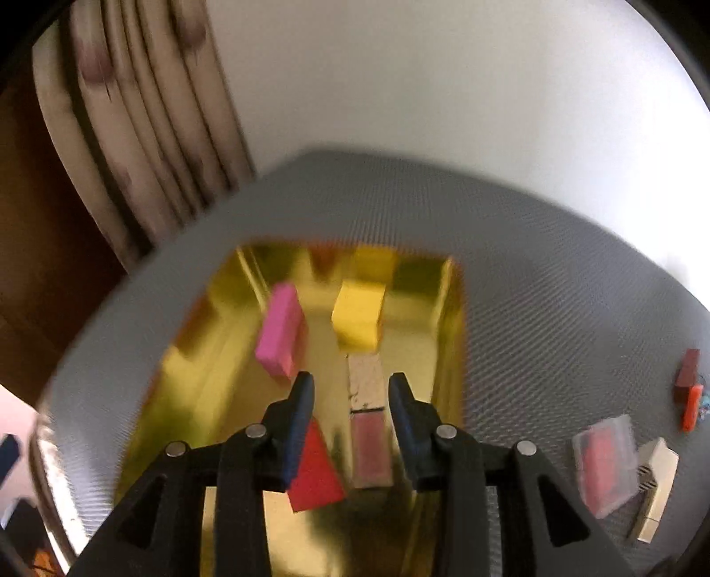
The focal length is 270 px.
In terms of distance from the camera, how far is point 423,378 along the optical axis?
16.9 cm

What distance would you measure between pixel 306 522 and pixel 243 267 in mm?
182

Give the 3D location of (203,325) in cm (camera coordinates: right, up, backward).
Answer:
(-10.3, -1.7, -16.8)

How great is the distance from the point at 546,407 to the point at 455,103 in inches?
14.26

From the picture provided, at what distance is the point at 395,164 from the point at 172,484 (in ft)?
1.39

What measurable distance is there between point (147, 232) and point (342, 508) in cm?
63.2

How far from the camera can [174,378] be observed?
5.68 inches

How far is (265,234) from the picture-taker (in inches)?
11.43

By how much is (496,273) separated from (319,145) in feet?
1.42

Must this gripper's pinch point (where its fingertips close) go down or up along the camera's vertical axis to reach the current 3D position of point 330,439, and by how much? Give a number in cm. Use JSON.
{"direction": "down", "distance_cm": 4.8}

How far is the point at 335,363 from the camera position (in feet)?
0.60

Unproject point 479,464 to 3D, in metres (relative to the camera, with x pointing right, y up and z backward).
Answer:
(0.035, -0.045, -0.058)

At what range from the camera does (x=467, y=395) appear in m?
0.16

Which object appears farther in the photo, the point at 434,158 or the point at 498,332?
the point at 434,158

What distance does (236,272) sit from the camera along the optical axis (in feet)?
0.62

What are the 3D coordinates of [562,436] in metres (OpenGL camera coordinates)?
(0.142, -0.091, -0.124)

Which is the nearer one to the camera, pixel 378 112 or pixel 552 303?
pixel 552 303

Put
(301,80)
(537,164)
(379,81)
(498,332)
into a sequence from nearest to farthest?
(498,332), (537,164), (379,81), (301,80)

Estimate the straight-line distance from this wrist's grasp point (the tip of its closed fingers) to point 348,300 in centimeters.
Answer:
6.2

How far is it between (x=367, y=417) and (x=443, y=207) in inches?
9.47

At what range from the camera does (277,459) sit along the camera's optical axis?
6.7 cm

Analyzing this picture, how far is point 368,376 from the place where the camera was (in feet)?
0.56

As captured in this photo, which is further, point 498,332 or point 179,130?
point 179,130

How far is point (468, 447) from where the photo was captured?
0.215 ft

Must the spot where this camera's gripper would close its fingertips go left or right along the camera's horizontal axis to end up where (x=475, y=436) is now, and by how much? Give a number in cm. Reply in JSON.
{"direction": "right", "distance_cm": 7.5}

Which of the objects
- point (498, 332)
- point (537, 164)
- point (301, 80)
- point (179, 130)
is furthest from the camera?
point (179, 130)

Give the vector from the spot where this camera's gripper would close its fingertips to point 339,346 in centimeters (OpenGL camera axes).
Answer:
(-0.9, 0.4, -6.1)
